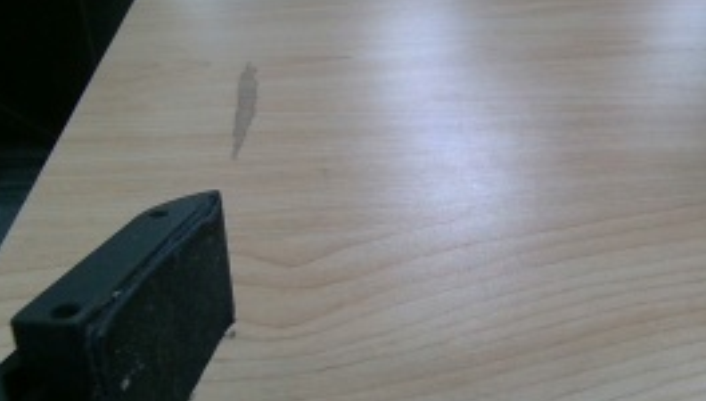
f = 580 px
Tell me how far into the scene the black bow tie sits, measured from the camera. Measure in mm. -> can't see any black bow tie
